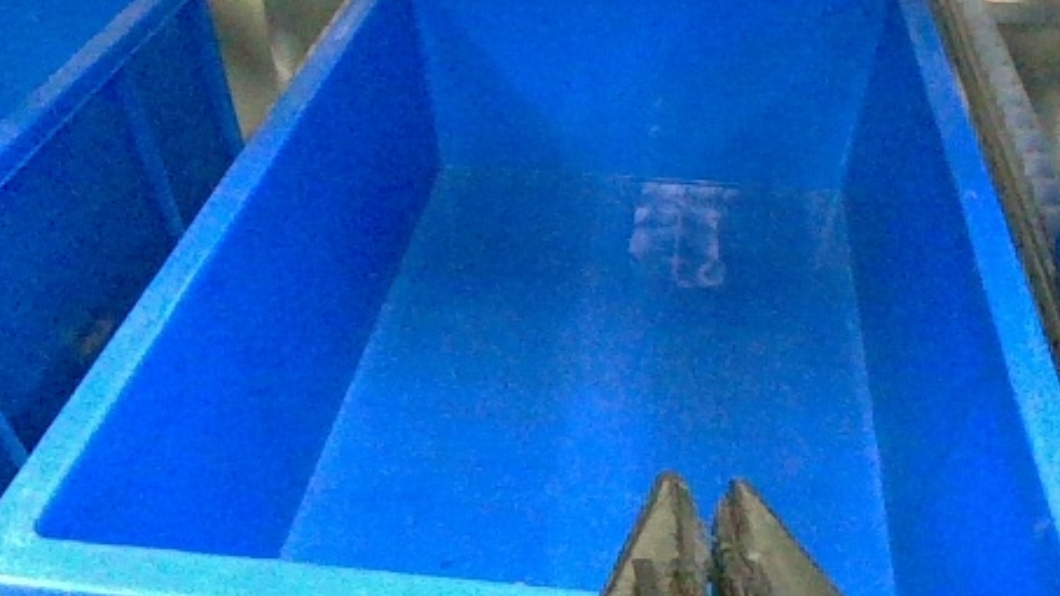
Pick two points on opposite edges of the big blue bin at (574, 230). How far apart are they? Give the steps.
Real size ≈ 37.3 cm
Edge pixels: (79, 394), (1035, 317)
Size in pixels = √((1035 - 79)² + (394 - 317)²) = 959 px
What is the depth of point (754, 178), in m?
0.744
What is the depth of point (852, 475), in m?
0.518
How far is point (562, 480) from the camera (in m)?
0.512
